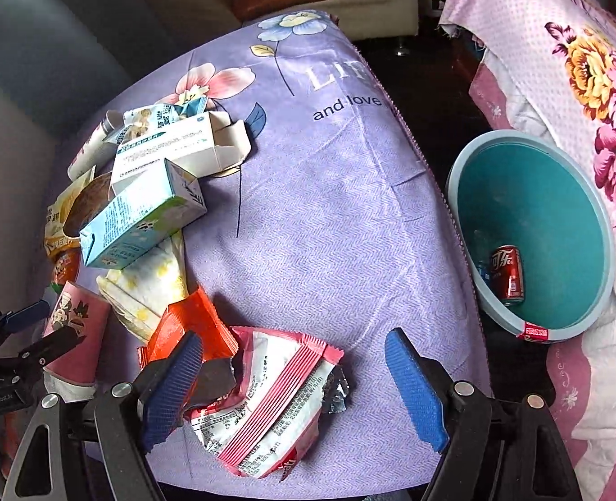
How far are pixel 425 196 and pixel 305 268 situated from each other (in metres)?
0.104

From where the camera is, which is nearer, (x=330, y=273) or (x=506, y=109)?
(x=330, y=273)

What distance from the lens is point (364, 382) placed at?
15.7 cm

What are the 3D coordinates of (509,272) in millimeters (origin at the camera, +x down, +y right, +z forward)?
(33, 334, 369)

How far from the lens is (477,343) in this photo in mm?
178

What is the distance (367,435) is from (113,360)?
9.20 inches

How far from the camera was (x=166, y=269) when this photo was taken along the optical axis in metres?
0.205

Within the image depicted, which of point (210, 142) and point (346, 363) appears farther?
point (210, 142)

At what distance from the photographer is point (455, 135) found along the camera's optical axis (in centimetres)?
76.2

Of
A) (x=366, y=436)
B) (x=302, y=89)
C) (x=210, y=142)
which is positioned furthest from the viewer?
(x=302, y=89)

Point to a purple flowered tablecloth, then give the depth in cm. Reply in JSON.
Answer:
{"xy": [321, 223], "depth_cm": 19.7}

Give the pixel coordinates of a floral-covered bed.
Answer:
[591,84]

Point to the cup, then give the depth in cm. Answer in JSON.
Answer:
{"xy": [90, 351], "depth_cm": 18.3}

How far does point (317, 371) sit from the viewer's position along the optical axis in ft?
0.480

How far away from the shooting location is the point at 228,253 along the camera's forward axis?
8.15 inches

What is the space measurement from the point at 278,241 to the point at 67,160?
0.507 m

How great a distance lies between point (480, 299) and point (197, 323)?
22.3 centimetres

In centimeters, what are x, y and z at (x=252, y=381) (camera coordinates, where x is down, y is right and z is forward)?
(7.8, -3.2, 15.0)

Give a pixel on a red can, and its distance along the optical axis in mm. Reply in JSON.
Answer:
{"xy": [508, 273], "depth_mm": 369}

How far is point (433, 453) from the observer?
0.129m

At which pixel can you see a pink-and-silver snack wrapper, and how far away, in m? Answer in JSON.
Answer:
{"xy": [272, 413], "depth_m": 0.136}

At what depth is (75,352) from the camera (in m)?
0.169

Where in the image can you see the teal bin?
(542,232)
